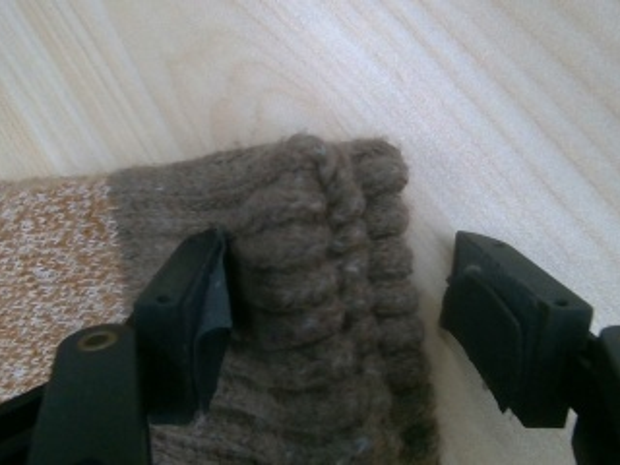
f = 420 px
Where in the image do you see the dark ribbed cuff, and how far from the camera (in centimetres)?
column 328, row 281, 8 cm
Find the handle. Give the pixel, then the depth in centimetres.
can't see any handle
